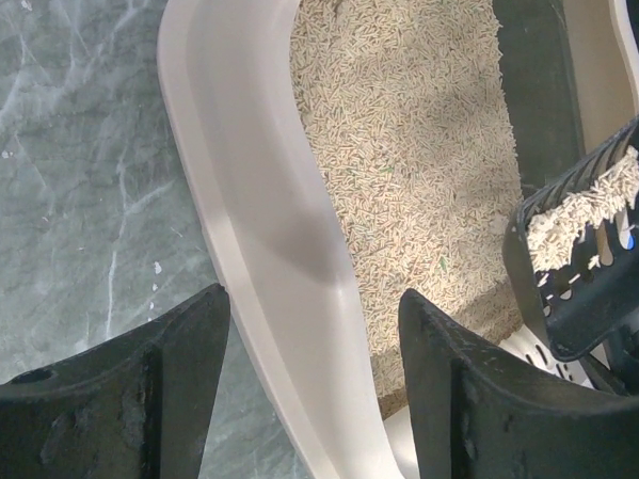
Prompt: Say the depth of the scoop at (606, 237). Measure in millimetres. Tell me briefly.
Response: It's about 239 mm away.

Prompt: Estimate the camera's range to the point at (370, 67). Measure in millimetres. Tell me briefly.
Response: The depth is 293 mm.

Prompt: From the viewpoint of this shot, is the point at (514, 62) under 600 mm away? Write 1 for yes and 0 for no.
Response: 1

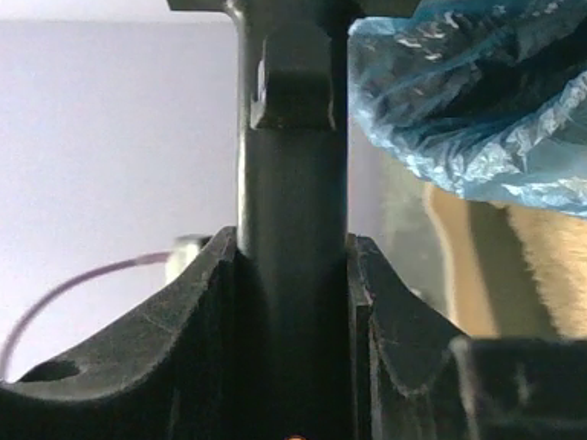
Prompt: Say the depth of the point at (5, 74). Measure in millimetres. Tell me briefly.
Response: It's about 907 mm away.

Prompt: Estimate the camera's range to the point at (54, 40). Measure in millimetres. Tell me briefly.
Response: The depth is 924 mm.

Prompt: From the viewpoint of this shot, is the point at (61, 289) under 2000 mm away? Write 1 for yes and 0 for no.
Response: 1

